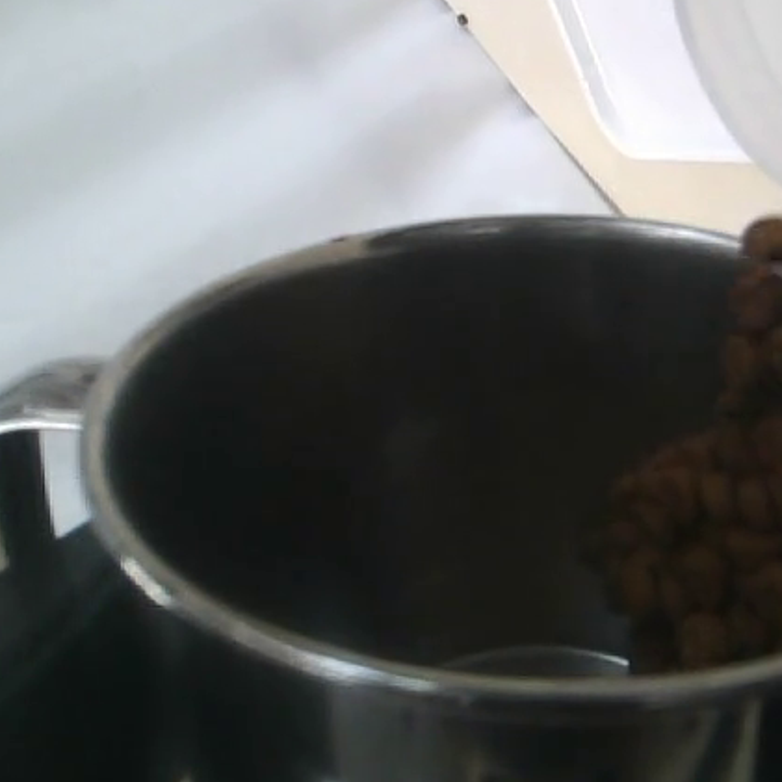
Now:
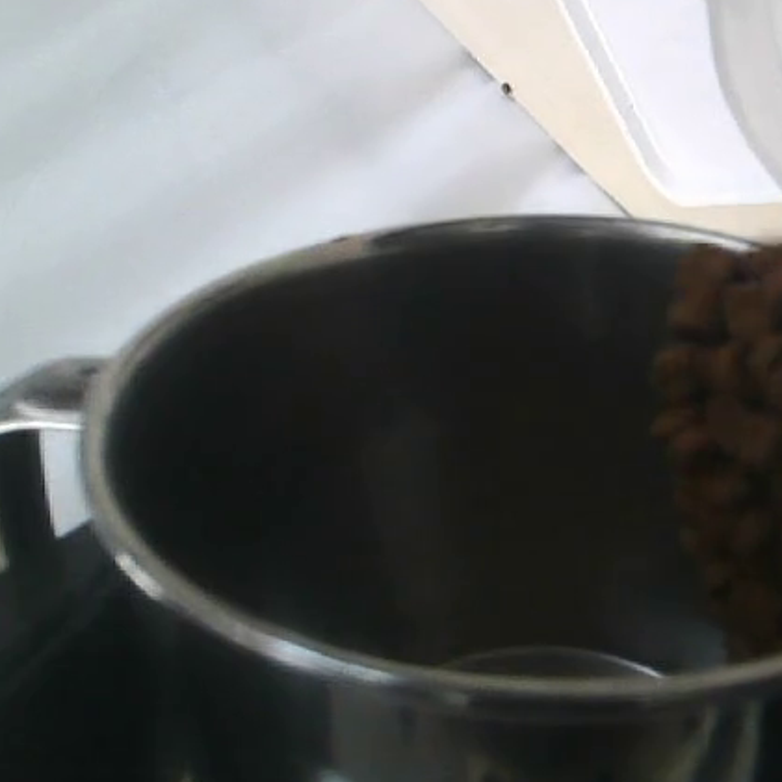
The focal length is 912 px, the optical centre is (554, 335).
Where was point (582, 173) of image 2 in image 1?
[534, 116]
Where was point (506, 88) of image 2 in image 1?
[462, 19]
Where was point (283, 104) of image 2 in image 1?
[225, 14]
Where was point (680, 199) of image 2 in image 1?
[632, 152]
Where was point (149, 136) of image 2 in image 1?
[78, 33]
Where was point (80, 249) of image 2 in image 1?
out of view
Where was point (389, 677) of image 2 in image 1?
on the gripper
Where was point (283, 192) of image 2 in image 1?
[219, 106]
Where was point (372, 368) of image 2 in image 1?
moved
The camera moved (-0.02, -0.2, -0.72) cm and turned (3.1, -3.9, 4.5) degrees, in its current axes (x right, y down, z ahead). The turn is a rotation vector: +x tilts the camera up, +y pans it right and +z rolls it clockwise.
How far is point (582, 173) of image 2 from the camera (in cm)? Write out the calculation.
In image 1: (534, 116)
Lens distortion: small
Without the rotation = (534, 116) rotated by (-3.1, 3.9, -4.5) degrees = (581, 167)
Parallax in y = 167 - 173 = -6 px, too small to triangulate
Estimated depth ≈ 61.8 cm
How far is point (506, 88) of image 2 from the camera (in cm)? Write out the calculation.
In image 1: (462, 19)
Lens distortion: small
Without the rotation = (462, 19) rotated by (-3.1, 3.9, -4.5) degrees = (503, 80)
Parallax in y = 80 - 88 = -8 px, too small to triangulate
Estimated depth ≈ 64.0 cm
